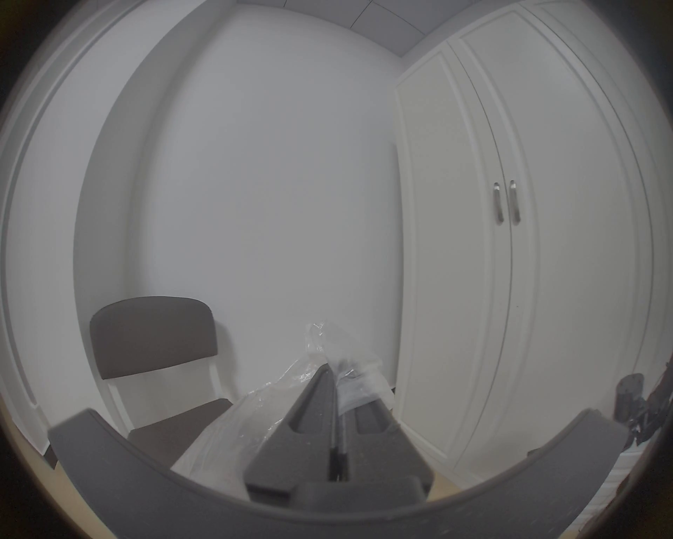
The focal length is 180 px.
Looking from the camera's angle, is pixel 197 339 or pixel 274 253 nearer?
pixel 197 339

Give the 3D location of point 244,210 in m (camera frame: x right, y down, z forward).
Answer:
(-0.345, -0.223, 0.621)

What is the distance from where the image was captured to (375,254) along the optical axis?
3.022 ft

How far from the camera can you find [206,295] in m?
0.562

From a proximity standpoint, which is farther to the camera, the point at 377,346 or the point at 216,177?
the point at 377,346

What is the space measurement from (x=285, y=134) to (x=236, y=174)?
287 millimetres

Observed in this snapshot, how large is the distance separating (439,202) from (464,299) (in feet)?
1.040

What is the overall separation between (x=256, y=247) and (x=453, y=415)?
0.931m

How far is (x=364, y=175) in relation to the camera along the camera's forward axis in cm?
88.1

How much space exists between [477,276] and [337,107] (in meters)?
0.920

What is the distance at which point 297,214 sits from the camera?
2.370 ft

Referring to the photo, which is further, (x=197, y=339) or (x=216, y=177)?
(x=216, y=177)

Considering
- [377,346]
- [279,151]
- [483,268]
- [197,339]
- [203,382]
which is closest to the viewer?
[483,268]

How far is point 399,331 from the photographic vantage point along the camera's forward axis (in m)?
1.014

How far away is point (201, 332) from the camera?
0.475 m

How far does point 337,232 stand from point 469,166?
57.5 centimetres

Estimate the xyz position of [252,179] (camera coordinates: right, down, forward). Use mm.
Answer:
(-325, -355, 628)

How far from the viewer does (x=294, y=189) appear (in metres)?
0.709

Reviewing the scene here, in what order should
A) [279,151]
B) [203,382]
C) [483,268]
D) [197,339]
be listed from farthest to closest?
[279,151] > [203,382] > [197,339] > [483,268]

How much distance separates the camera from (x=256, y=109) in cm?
59.5

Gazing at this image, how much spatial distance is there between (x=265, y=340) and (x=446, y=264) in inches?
27.85

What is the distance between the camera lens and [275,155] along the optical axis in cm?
66.1

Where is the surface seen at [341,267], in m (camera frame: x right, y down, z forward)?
(0.029, -0.009, 0.828)
